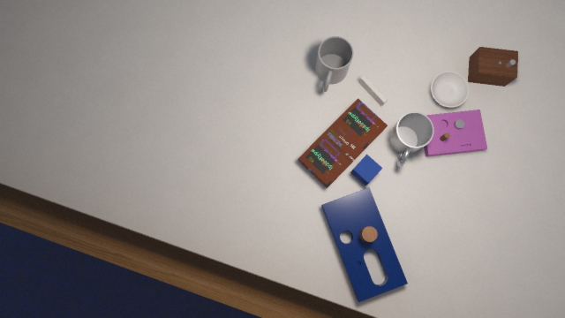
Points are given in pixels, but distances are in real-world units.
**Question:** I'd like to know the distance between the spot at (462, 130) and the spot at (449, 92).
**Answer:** 0.10 meters

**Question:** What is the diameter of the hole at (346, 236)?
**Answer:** 0.03 meters

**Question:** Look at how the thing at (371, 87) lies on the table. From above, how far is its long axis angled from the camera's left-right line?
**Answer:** 49 deg

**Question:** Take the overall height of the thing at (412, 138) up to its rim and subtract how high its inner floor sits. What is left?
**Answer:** 0.09 meters

